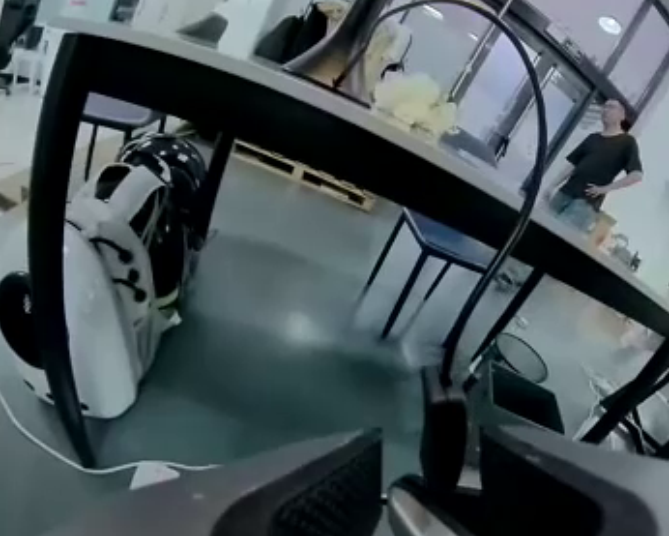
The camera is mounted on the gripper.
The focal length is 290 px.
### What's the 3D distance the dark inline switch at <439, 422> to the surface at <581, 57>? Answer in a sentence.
The Euclidean distance from the dark inline switch at <439, 422> to the surface at <581, 57> measures 4.66 metres.

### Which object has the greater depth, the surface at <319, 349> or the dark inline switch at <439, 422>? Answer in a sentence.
Comparing the surface at <319, 349> with the dark inline switch at <439, 422>, the object at greater depth is the surface at <319, 349>.

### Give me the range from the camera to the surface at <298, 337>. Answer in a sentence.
The z-distance from the camera to the surface at <298, 337> is 1.02 metres.

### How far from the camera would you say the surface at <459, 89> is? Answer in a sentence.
Looking through the camera, the surface at <459, 89> is about 2.96 metres away.

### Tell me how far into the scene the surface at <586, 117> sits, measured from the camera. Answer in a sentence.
From the lens, the surface at <586, 117> is about 2.79 metres away.

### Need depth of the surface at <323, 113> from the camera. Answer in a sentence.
The surface at <323, 113> sits 0.19 metres from the camera.

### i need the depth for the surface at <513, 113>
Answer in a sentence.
In this image, the depth of the surface at <513, 113> is roughly 2.99 metres.

